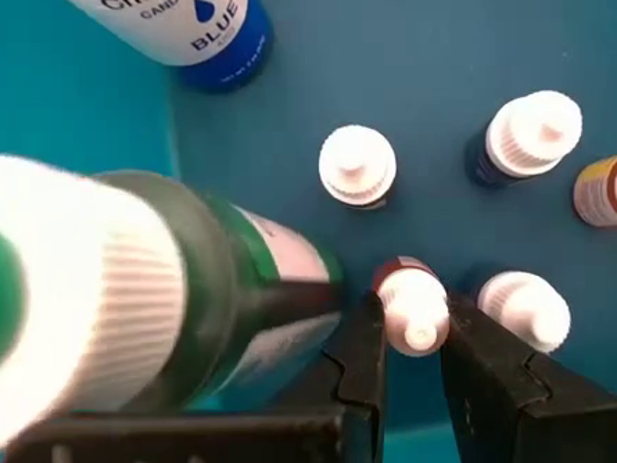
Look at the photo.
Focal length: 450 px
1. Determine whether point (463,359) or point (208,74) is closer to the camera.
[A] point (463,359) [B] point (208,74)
A
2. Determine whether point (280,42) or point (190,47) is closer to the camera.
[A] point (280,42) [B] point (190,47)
B
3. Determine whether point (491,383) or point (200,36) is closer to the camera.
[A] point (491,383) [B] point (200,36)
A
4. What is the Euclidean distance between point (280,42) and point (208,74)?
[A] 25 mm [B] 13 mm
A
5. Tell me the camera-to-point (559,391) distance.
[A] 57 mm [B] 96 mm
A
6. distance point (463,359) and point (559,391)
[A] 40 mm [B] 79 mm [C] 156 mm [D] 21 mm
D
